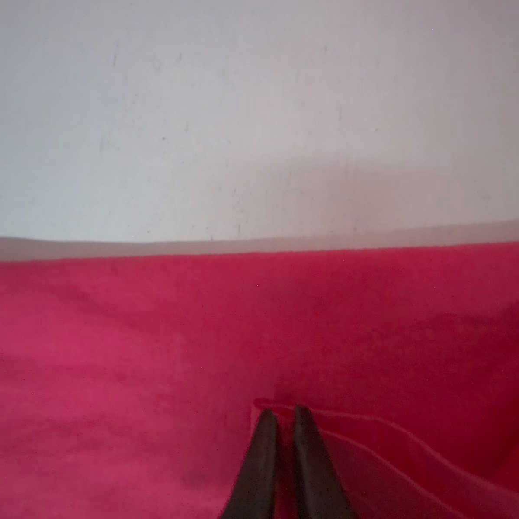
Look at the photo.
In the pointing direction, the distance still to close between the jaws and the pink cloth at pixel (152, 359) is 1.3 cm.
The up/down offset of the pink cloth at pixel (152, 359) from the tool axis, in the gripper's own frame, is 1.4 cm up.
For the fingers to line up with the pink cloth at pixel (152, 359), the hand should shift 4.3 cm left.
